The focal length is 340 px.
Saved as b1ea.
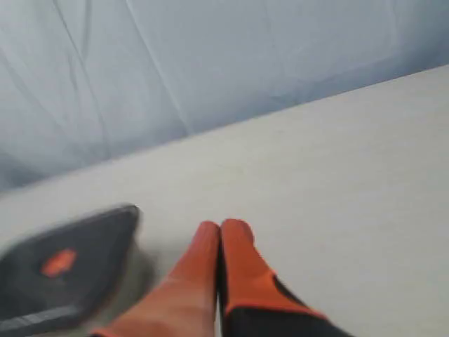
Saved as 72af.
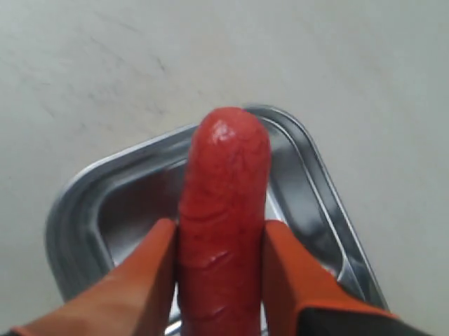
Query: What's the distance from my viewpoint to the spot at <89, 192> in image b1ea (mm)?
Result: 633
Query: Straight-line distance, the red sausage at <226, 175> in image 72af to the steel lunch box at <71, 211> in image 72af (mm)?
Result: 150
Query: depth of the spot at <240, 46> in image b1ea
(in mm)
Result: 681
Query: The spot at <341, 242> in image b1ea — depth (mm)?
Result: 351
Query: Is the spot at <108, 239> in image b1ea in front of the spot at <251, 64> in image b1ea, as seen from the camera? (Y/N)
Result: Y
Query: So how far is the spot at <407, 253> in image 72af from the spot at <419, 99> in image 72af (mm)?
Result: 129
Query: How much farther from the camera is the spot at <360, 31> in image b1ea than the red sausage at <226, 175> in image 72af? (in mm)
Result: 545
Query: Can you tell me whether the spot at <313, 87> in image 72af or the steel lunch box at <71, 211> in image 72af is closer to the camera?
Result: steel lunch box at <71, 211> in image 72af
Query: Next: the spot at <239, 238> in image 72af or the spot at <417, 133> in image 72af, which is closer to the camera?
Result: spot at <239, 238> in image 72af
